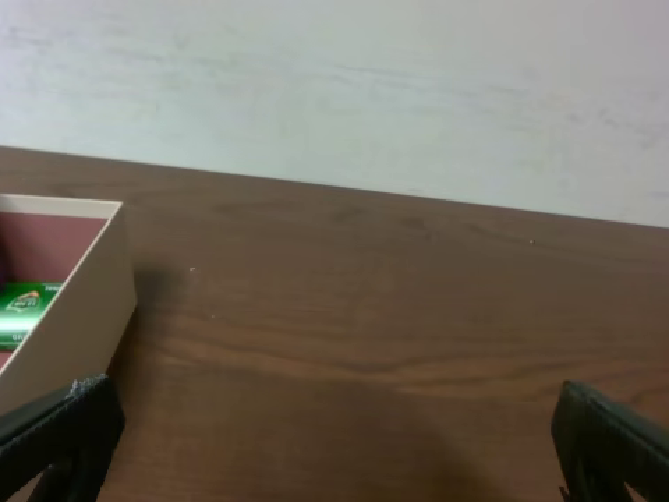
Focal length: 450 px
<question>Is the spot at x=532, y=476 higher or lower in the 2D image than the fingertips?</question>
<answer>lower</answer>
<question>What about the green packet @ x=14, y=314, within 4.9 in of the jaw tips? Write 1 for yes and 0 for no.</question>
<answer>0</answer>
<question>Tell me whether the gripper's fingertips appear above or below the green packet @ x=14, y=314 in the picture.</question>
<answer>below</answer>
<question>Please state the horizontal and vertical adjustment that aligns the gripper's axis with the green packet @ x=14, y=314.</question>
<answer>8.4 in to the left; 3.7 in down</answer>
